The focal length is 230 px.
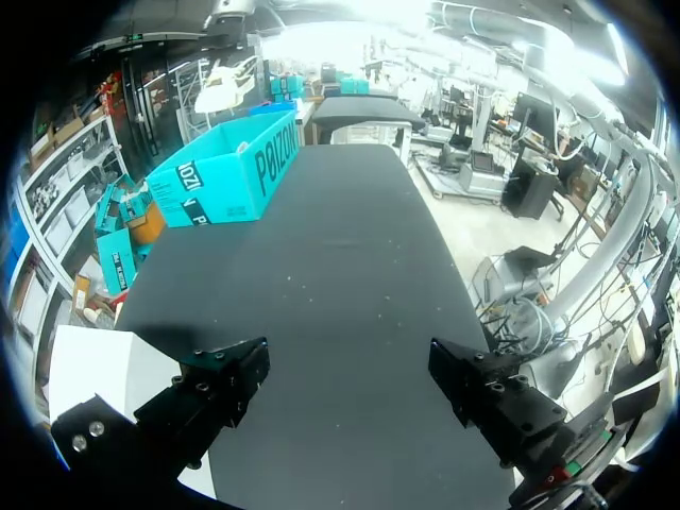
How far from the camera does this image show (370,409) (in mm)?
222

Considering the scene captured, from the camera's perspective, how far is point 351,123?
1.177 metres

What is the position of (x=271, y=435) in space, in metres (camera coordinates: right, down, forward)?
(-0.086, 0.208, 0.195)

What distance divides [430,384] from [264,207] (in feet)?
1.491

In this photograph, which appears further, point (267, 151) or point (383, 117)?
point (383, 117)

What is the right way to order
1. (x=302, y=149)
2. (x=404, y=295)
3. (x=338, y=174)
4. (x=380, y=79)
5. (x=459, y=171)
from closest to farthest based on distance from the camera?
(x=404, y=295), (x=338, y=174), (x=302, y=149), (x=459, y=171), (x=380, y=79)

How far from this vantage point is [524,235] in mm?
1396

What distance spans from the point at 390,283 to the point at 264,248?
0.237m

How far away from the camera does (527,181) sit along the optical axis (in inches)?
51.53

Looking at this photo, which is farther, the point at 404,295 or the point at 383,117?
the point at 383,117

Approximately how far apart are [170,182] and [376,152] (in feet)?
2.092

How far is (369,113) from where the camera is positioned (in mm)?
1240

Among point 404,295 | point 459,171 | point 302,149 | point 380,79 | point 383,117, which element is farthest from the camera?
point 380,79

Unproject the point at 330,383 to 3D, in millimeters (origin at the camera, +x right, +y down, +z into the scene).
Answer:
(-17, 151, 246)

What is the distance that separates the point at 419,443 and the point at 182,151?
0.762 metres

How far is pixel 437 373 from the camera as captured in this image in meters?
0.092

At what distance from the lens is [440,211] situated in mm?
1575

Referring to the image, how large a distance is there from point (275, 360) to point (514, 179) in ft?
6.974

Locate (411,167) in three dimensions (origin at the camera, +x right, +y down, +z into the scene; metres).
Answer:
(0.680, -0.932, 2.082)

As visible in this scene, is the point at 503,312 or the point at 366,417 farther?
the point at 503,312

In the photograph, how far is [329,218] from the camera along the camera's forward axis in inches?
18.18

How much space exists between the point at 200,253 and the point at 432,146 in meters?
2.899

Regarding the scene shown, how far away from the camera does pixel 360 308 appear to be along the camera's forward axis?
1.043 feet
